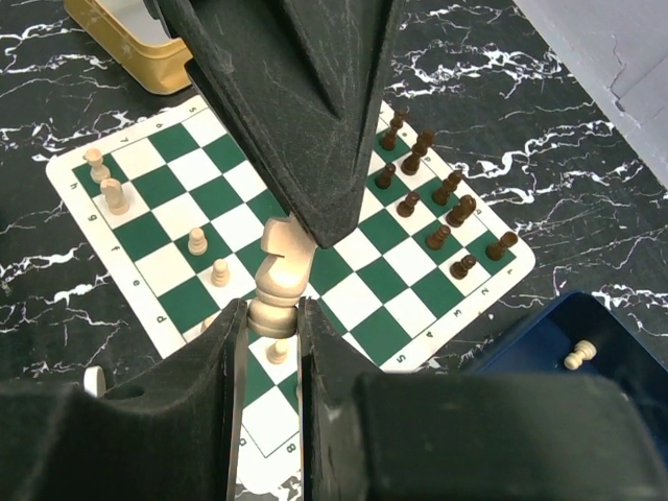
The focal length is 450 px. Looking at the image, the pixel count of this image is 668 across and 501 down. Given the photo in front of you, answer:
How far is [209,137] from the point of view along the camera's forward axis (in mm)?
432

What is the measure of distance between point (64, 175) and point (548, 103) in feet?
1.77

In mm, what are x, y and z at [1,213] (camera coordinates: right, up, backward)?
(-278, 31, -354)

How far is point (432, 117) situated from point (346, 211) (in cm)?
42.1

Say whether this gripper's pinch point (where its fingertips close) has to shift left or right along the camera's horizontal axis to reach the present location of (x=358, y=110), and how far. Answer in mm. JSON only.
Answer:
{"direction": "right", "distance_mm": 27}

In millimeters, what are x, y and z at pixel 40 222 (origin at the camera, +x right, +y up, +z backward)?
(-246, 23, -358)

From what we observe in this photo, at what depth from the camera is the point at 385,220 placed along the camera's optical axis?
0.43 meters

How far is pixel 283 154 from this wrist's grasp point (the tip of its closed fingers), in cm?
5.4

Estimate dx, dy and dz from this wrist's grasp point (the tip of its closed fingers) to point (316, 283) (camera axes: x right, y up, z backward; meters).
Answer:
(0.005, -0.009, -0.238)

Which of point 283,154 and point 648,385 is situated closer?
point 283,154

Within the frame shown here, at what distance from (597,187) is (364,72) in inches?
19.08

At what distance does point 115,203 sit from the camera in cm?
37.0

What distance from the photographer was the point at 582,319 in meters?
0.39

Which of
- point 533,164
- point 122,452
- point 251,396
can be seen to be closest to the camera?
point 122,452

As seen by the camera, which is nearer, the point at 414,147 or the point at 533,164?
the point at 414,147

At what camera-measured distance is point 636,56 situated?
0.56 meters

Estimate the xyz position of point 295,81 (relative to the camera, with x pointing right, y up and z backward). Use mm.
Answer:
(-10, 43, -116)

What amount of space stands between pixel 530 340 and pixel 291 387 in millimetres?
214

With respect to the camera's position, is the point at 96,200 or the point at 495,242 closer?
the point at 96,200

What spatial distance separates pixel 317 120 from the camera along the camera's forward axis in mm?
119

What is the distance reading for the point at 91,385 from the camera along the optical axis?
28.8cm

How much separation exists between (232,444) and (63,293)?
31.1 cm

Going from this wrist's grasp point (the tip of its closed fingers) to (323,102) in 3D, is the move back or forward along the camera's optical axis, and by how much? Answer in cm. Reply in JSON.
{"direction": "back", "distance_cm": 2.9}

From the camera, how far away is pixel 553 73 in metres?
0.59

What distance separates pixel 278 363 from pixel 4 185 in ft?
0.92

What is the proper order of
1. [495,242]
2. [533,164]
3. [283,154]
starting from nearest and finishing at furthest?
[283,154]
[495,242]
[533,164]

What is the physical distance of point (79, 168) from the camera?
0.39 metres
